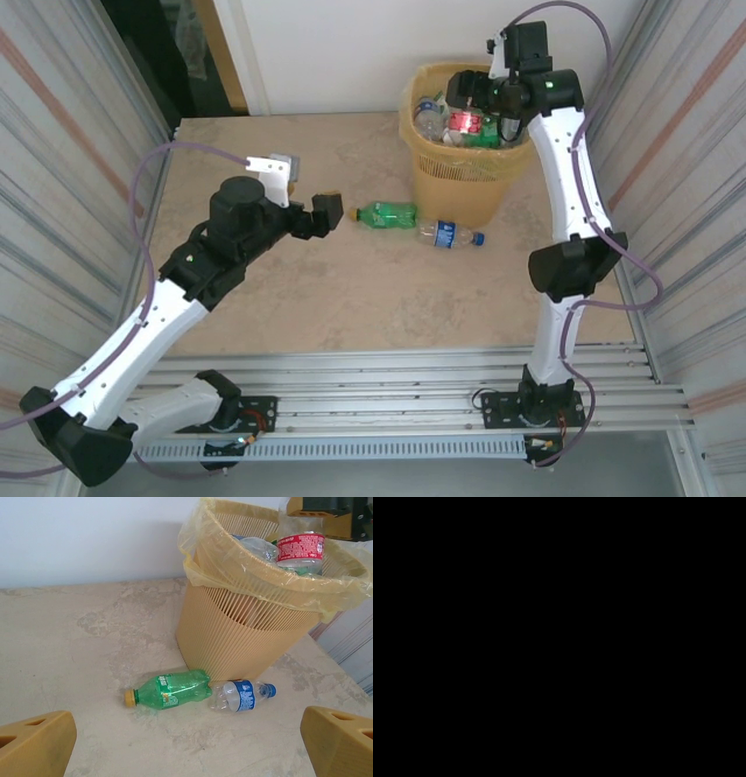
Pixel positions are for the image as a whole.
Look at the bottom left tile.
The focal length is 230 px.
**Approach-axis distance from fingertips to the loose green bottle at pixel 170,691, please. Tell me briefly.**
Looks like 25.1 centimetres.

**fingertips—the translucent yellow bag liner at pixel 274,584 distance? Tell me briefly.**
Roughly 23.5 centimetres.

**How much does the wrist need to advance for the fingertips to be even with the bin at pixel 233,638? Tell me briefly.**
Approximately 26.2 centimetres.

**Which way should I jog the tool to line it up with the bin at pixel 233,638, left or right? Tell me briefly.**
Should be right.

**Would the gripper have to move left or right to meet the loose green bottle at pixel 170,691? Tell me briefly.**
Confirmed: left.

